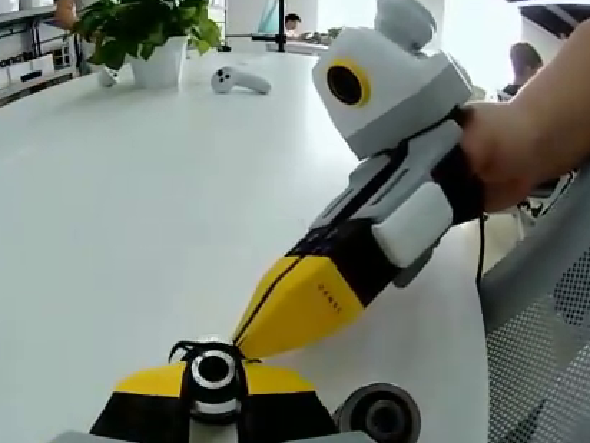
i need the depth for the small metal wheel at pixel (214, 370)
The distance between the lens and the small metal wheel at pixel (214, 370) is 11.8 centimetres.
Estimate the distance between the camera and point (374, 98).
Point (374, 98) has a depth from the camera of 14.2 centimetres.
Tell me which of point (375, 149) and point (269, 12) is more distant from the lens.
Seen from the camera, of point (375, 149) and point (269, 12) the further one is point (269, 12).
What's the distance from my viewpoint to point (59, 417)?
The estimated depth of point (59, 417) from the camera is 8.9 centimetres.
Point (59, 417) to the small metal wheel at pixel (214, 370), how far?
distance from point (59, 417) to the small metal wheel at pixel (214, 370) is roughly 8.5 centimetres
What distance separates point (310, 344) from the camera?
The image puts point (310, 344) at a depth of 15.8 centimetres.
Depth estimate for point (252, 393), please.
Point (252, 393) appears at a camera distance of 8.5 centimetres.
